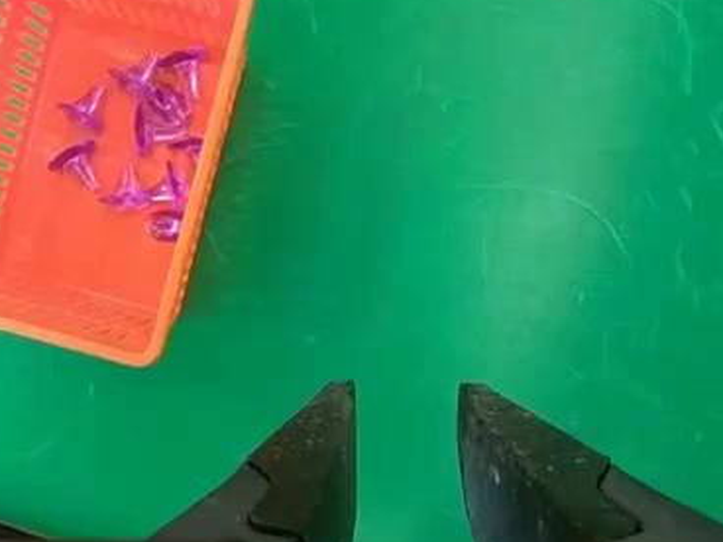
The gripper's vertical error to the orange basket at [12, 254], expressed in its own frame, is 2.4 cm down.
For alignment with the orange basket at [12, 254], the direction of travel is left.
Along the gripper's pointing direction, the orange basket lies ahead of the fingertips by 18.4 cm.
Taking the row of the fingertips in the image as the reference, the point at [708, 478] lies below it.
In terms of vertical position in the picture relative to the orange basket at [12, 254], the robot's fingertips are further down.
